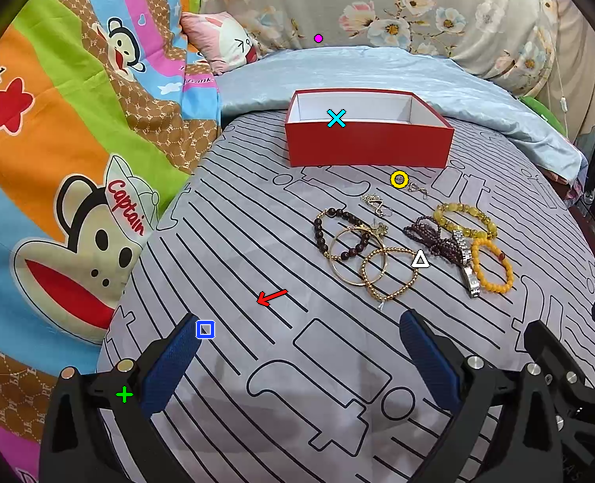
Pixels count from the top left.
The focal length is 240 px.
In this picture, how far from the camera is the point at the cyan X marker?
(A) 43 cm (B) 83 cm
A

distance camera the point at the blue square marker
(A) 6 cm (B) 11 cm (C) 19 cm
C

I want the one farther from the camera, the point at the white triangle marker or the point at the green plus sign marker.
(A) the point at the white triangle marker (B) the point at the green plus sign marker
A

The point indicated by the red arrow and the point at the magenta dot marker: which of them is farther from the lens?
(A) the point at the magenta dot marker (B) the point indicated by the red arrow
A

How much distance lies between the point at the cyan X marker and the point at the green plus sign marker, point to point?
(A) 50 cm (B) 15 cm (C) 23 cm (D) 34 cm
A

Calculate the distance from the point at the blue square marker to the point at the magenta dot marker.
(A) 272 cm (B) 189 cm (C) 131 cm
C

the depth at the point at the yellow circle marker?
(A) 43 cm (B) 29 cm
B

